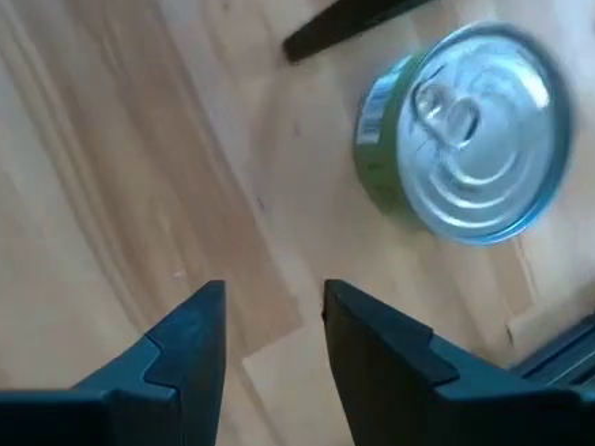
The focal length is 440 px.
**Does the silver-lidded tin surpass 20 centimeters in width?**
no

